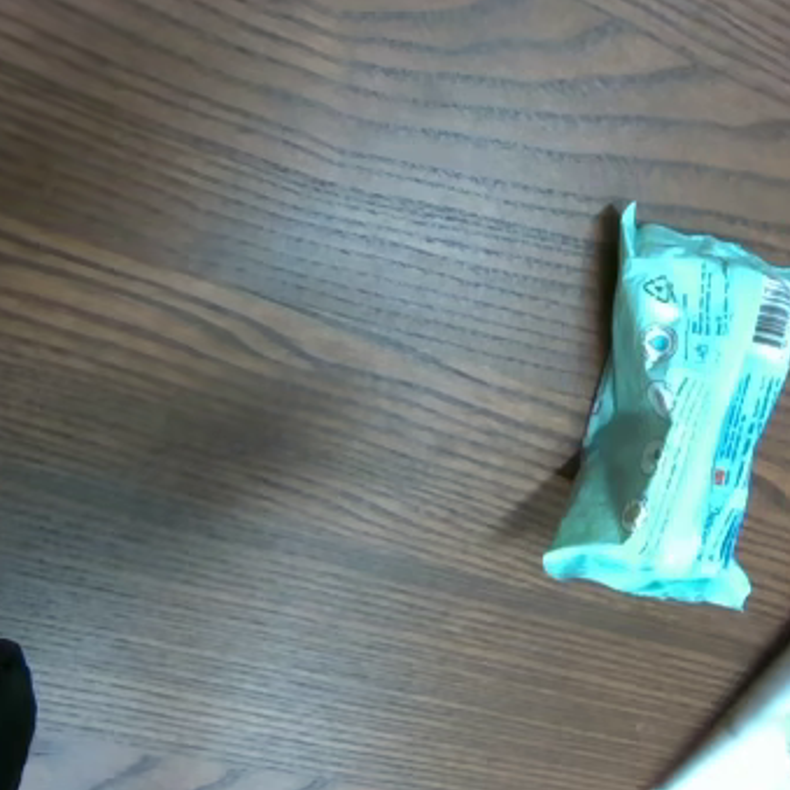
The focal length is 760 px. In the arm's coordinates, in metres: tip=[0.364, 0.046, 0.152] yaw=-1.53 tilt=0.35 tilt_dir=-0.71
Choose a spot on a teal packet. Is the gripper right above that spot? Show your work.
Teal packet: at (716, 308)
Where the gripper would land: (295, 423)
Gap right in the picture: about 0.131 m
Gap up in the picture: about 0.039 m
Picture right, in the arm's axes = (cos(yaw), sin(yaw)) = (cos(-1.53), sin(-1.53)) = (0.041, -0.999)
Picture up, in the arm's axes = (-sin(yaw), cos(yaw)) = (0.999, 0.041)
Move = gap right * picture right + gap up * picture up = 0.131 * (0.041, -0.999) + 0.039 * (0.999, 0.041) = (0.044, -0.129) m
New position = tip + move = (0.364, 0.046) + (0.044, -0.129) = (0.408, -0.083) m
Length of the move = sqrt(0.044^2 + (-0.129)^2) = 0.136 m
Lined up (within 0.02 m)? 0.136 >= 0.02, so no
